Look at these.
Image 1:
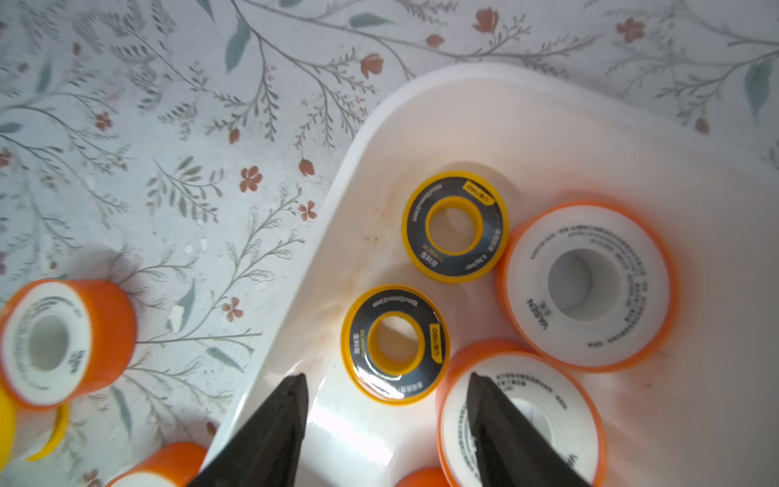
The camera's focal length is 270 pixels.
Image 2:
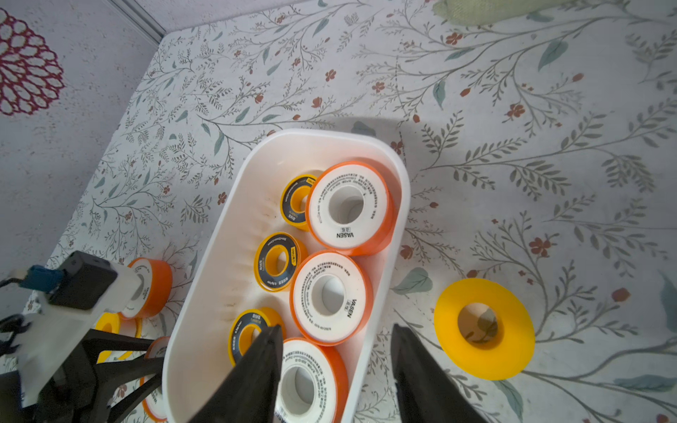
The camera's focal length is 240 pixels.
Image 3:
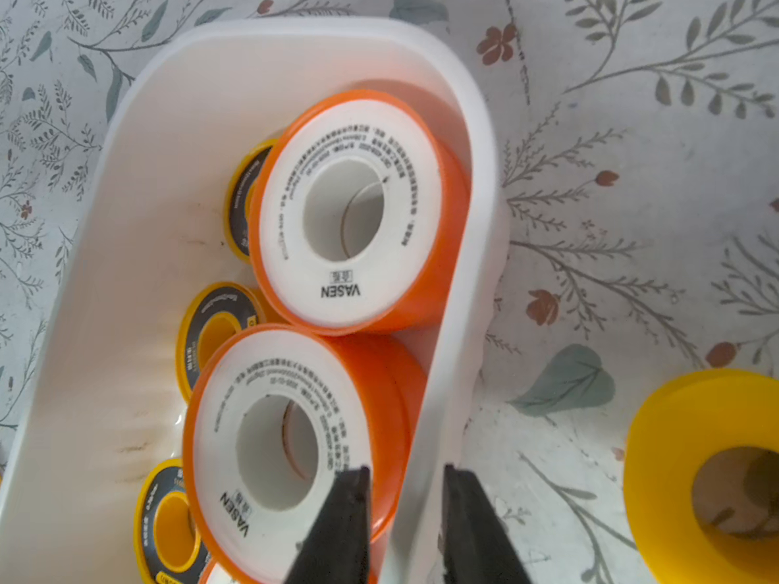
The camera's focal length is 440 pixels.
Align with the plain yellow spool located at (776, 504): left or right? right
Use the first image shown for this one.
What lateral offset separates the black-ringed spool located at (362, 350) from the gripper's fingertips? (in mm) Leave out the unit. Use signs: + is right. -13
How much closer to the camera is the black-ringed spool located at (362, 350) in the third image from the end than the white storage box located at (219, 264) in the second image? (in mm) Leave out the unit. 92
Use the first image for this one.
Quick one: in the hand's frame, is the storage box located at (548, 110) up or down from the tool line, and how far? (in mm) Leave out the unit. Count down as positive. -82
